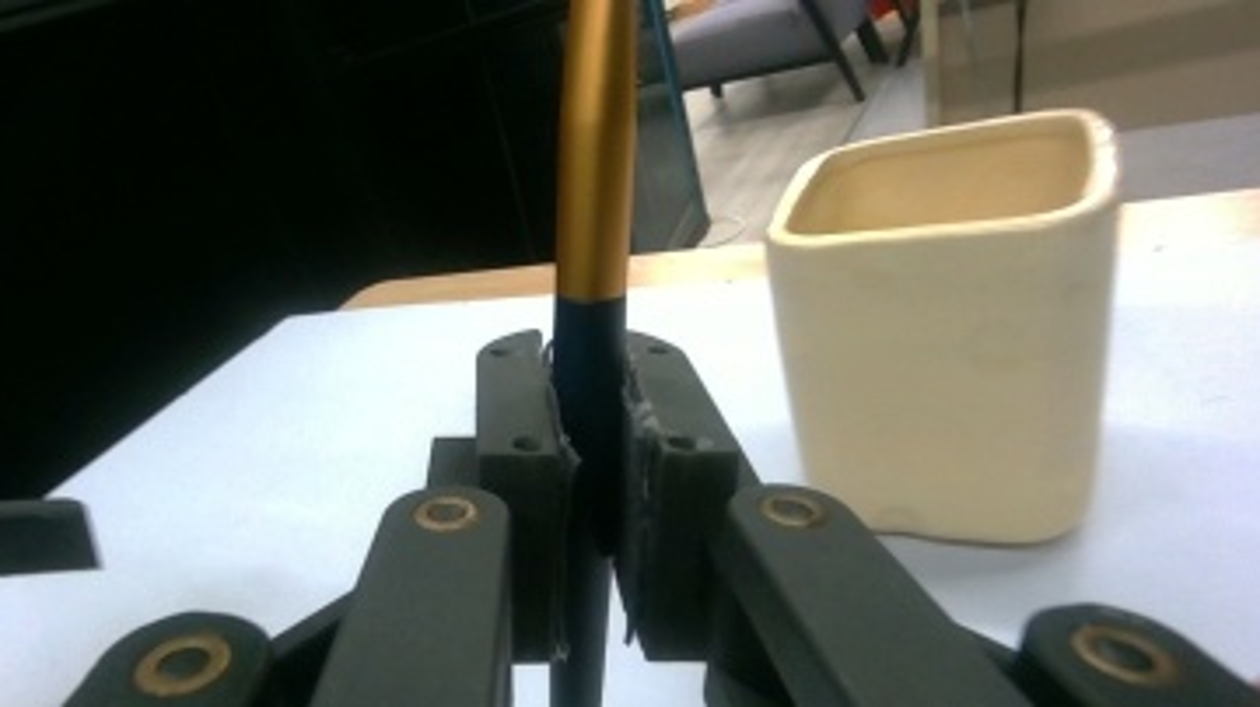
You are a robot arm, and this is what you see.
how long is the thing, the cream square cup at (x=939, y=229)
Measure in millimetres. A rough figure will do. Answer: I'd say 131mm.
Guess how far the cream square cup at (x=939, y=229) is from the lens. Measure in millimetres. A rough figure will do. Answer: 189mm or so.
